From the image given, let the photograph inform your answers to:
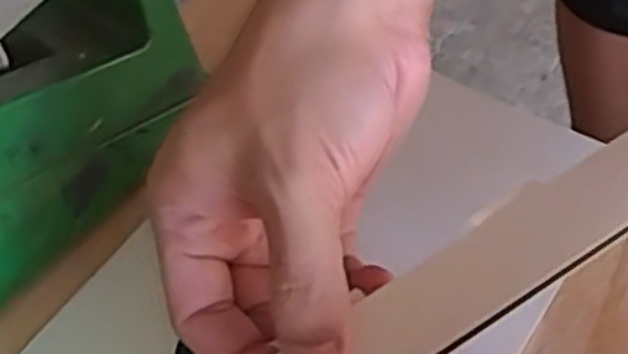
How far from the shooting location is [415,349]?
0.851 ft

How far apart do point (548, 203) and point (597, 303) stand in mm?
59

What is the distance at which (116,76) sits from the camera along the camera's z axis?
1.082ft

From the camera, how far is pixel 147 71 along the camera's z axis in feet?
1.119

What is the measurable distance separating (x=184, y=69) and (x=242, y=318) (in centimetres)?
13.1

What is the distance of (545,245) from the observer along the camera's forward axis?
0.908 feet

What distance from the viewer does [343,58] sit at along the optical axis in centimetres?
24.2

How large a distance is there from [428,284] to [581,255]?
0.050 metres

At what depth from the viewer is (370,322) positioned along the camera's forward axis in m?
0.263

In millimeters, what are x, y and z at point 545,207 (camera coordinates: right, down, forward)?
(76, 10, 284)

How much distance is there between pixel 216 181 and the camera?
255 millimetres

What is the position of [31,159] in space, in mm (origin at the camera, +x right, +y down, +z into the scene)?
(-103, -7, 310)

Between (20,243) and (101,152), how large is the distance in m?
0.046

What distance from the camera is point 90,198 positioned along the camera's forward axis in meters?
0.343

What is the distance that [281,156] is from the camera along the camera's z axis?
9.33 inches

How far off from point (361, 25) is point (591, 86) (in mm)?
389

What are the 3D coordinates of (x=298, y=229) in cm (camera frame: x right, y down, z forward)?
(-0.4, 1.4, 23.7)
